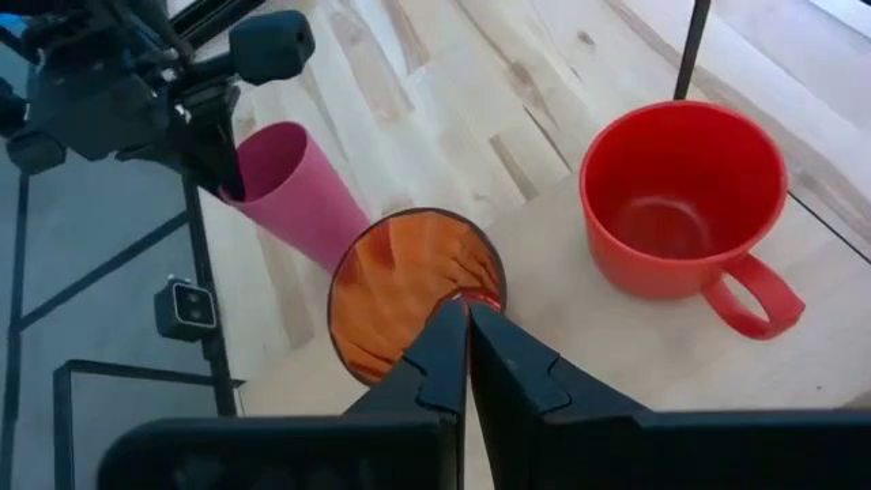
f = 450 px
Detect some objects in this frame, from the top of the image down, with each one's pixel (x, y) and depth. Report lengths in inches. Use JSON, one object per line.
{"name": "red mug", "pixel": [677, 196], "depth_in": 10.9}
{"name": "small black camera", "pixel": [184, 311], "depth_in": 16.0}

